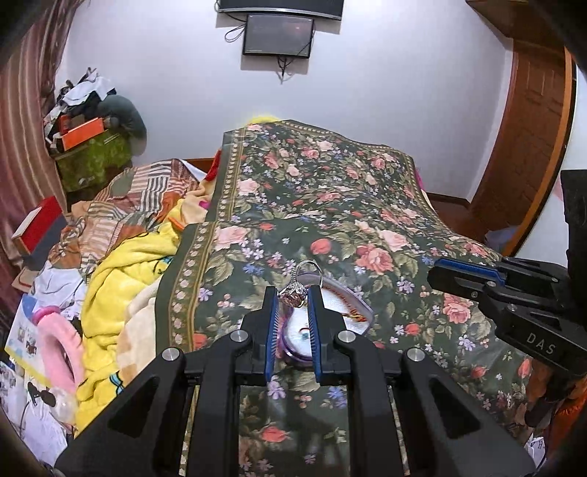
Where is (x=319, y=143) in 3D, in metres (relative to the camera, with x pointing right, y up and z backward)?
(0.090, 0.334, -0.762)

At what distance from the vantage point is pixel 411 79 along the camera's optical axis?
1.158 metres

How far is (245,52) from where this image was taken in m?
0.960

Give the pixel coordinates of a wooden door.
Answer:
[528, 147]

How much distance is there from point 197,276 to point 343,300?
18.1 cm

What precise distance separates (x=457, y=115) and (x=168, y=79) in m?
2.209

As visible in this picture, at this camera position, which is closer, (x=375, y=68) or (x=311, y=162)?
(x=311, y=162)

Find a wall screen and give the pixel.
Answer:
[279, 37]

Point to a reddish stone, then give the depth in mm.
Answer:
[294, 294], 128 mm

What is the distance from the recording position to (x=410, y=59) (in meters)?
1.054

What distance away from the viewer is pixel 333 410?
0.162 meters

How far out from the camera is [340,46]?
1019 mm

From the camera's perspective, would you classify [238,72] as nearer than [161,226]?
No

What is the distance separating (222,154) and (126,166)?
1.226m

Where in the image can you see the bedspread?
(330, 206)

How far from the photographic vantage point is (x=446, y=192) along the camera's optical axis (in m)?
1.861

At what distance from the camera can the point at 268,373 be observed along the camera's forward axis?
6.9 cm

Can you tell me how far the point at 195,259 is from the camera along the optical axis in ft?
0.945

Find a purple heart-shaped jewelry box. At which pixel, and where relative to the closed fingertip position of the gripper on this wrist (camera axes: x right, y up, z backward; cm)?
(352, 312), offset (6.4, -4.8, -10.1)

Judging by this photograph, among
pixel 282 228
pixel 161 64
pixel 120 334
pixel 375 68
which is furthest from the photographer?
pixel 375 68

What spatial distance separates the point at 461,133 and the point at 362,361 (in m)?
2.212

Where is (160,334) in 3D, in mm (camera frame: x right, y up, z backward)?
(-158, -116, -214)
